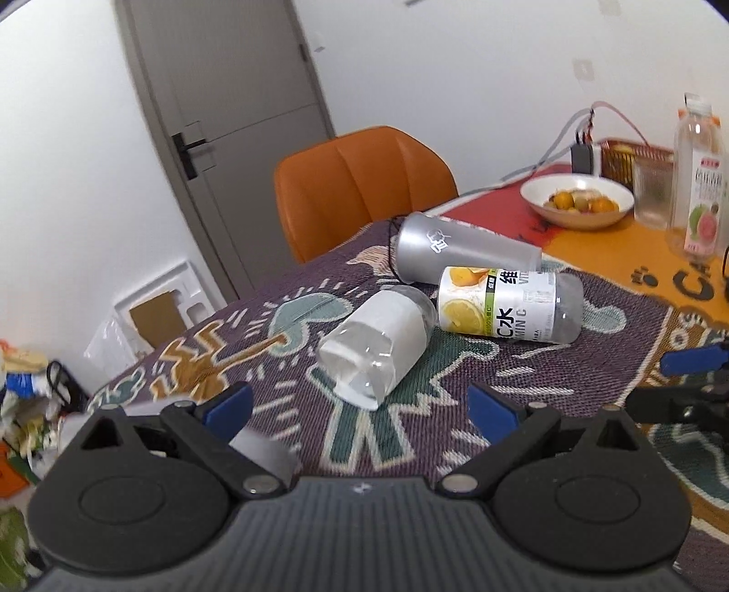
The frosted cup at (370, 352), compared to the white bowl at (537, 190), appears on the left side in the image.
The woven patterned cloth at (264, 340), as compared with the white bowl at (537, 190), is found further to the left in the image.
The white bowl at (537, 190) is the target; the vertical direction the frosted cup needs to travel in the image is up.
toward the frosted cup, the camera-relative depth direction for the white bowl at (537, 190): closer
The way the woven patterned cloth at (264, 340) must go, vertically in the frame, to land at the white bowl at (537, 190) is up.
